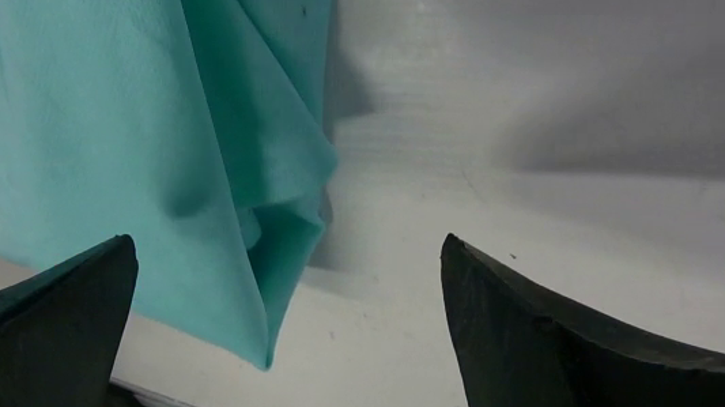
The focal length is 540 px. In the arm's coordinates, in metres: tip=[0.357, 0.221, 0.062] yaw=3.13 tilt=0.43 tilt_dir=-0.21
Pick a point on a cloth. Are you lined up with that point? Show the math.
Cloth: at (93, 37)
Where the gripper would land: (347, 149)
Error right in the image ≈ -0.054 m
Error up in the image ≈ 0.051 m
Image right, in the arm's axes = (cos(yaw), sin(yaw)) = (cos(3.13), sin(3.13)) = (-1.000, 0.012)
Image up, in the arm's axes = (-sin(yaw), cos(yaw)) = (-0.012, -1.000)
Move = error right · image right + error up · image up = -0.054 · (-1.000, 0.012) + 0.051 · (-0.012, -1.000) = (0.053, -0.052) m
Goal = tip + move = (0.357, 0.221) + (0.053, -0.052) = (0.410, 0.169) m
Length of the move = √(0.053² + (-0.052)²) = 0.074 m
Lined up (within 0.02 m)? 0.074 ≥ 0.02, so no
